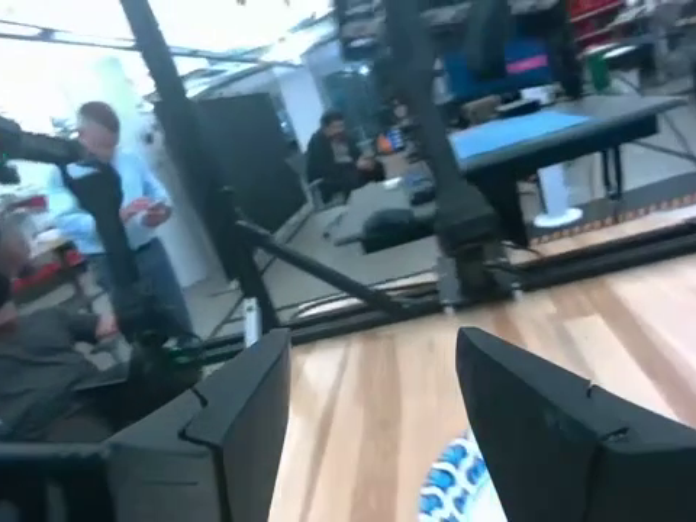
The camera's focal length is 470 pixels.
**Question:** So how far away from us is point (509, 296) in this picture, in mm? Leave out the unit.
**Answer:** 753

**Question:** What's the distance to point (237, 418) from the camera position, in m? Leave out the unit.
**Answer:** 0.065

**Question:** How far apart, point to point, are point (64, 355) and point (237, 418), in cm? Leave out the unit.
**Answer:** 172.5

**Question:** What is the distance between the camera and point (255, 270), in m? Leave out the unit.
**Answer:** 0.793

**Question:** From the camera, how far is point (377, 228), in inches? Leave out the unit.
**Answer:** 44.1

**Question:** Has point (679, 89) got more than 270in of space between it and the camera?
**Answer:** no

